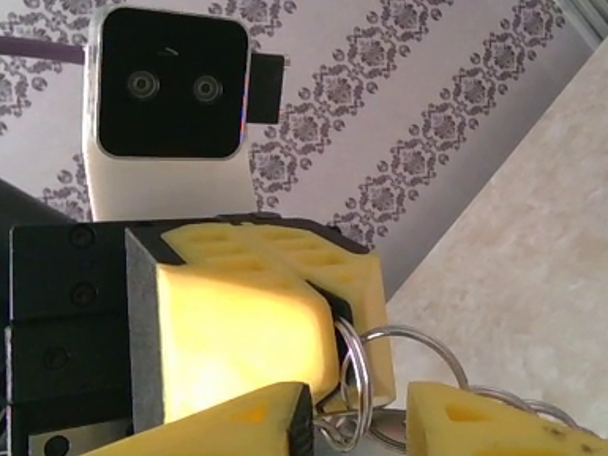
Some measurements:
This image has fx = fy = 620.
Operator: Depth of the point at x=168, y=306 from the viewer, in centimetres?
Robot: 12 cm
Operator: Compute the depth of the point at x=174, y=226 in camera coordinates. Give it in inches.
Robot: 6 in
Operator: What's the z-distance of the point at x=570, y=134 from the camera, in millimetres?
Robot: 665 mm
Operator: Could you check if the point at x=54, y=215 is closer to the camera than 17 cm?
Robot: no
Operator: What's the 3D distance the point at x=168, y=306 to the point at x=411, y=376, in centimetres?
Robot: 54 cm
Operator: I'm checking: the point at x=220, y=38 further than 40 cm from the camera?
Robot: no
